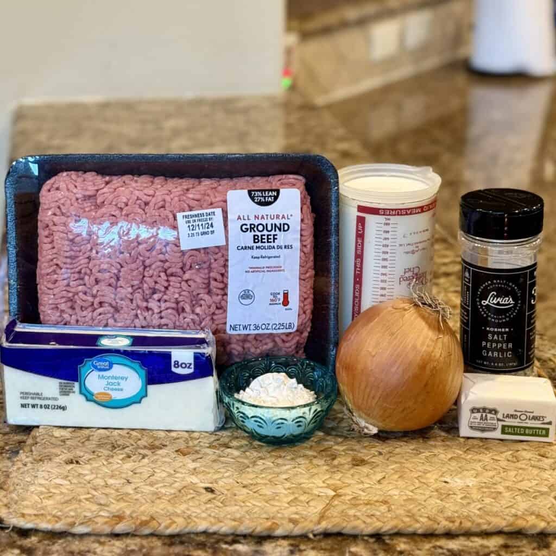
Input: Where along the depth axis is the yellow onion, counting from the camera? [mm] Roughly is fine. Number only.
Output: 898
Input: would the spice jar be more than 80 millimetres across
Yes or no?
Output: No
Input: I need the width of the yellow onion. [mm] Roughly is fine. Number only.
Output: 84
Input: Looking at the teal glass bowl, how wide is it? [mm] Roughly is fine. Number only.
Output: 75
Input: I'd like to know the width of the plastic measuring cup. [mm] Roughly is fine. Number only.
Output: 68
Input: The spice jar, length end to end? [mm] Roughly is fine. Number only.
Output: 126
